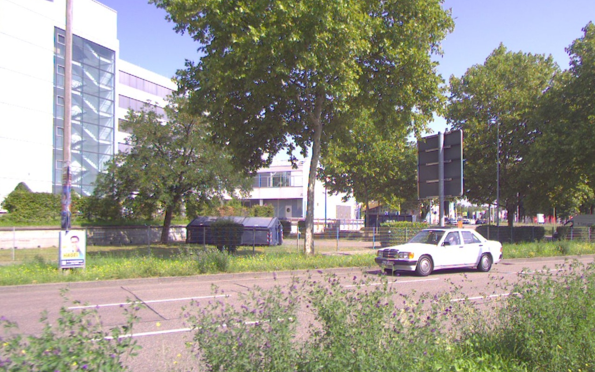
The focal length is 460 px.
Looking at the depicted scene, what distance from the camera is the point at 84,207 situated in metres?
31.8

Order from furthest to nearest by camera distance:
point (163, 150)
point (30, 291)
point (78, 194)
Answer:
point (78, 194)
point (163, 150)
point (30, 291)

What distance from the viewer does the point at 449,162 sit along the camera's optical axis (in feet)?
62.5

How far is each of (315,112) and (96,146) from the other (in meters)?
57.4

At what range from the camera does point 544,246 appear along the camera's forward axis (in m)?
20.6

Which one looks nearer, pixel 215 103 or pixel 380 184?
pixel 215 103

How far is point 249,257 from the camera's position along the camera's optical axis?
1368 centimetres

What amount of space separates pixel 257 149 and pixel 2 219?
53.7 feet

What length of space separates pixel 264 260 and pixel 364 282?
13.4ft

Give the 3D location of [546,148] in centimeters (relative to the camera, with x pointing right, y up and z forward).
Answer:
(1551, 224, 2783)

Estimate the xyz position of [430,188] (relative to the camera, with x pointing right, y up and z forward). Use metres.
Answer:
(5.90, -0.09, 20.02)

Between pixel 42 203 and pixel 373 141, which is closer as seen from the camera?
pixel 42 203

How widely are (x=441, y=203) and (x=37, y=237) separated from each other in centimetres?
2287

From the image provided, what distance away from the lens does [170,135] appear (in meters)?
31.4

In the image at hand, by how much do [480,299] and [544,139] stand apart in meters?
24.4

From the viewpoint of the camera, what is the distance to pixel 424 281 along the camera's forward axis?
35.4 ft

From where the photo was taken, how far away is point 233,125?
16.6 m

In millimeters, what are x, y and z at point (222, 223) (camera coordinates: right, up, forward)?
(-3694, -1820, 23038)

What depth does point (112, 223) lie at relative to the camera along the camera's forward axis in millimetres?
32274

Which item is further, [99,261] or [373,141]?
[373,141]

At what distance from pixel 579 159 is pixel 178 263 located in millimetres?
26131

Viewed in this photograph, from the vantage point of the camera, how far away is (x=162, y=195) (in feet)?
87.8

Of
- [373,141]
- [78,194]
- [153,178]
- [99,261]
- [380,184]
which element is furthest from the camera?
[380,184]
